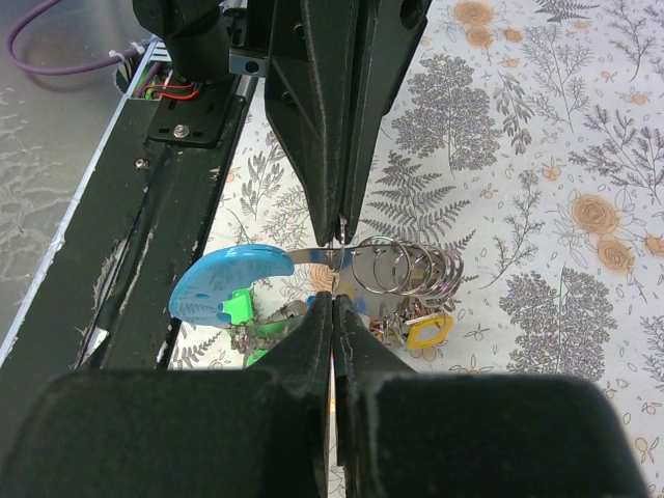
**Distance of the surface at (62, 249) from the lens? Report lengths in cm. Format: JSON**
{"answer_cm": 34.7}

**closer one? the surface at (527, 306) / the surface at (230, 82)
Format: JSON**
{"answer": "surface at (527, 306)"}

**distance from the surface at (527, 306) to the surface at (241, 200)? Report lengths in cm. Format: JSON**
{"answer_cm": 25.9}

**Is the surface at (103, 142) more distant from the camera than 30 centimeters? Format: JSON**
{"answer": true}

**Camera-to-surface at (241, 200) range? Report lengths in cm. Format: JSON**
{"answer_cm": 36.9}

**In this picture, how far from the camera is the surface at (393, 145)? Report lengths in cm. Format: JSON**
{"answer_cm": 39.1}

